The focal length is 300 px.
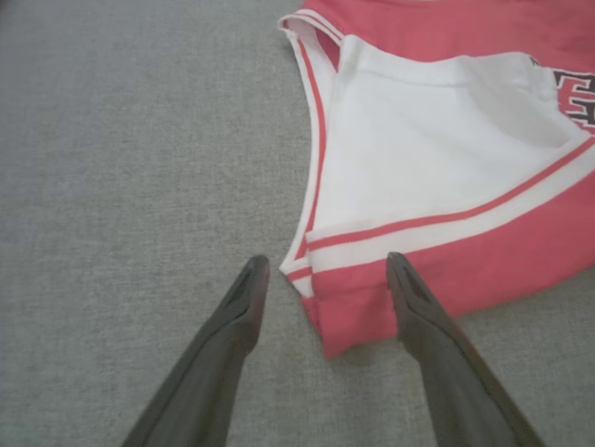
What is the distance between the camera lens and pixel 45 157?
0.156 m

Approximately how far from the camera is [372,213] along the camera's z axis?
133mm

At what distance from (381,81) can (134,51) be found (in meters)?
0.149

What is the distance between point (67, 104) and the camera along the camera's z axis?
172mm

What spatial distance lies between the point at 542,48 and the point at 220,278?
0.255 metres

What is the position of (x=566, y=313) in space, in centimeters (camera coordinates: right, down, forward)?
(12.2, 4.1, 12.2)

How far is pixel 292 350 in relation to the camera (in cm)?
11.7

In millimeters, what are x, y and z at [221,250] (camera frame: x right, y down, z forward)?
(-32, 12, 134)

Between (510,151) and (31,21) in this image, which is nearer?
(510,151)

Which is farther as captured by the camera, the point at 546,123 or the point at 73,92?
the point at 73,92

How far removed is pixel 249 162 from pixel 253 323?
0.092 metres

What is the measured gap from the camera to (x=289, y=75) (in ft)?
0.594

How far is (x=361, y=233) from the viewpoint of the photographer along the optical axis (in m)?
0.124

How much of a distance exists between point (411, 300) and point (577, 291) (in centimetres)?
11.0

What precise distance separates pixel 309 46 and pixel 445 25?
9.7 cm

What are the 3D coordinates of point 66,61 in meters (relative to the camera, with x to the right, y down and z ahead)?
(-0.138, -0.097, 0.191)

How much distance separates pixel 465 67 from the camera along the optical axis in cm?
16.2

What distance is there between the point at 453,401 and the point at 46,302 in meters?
0.150

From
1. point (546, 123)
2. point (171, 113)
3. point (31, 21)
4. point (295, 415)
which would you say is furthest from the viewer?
point (31, 21)

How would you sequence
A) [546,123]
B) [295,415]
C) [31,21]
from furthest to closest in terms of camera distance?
[31,21] > [546,123] > [295,415]

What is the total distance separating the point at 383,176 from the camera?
0.142m

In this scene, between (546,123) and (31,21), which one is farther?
(31,21)

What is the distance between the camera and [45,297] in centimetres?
12.7
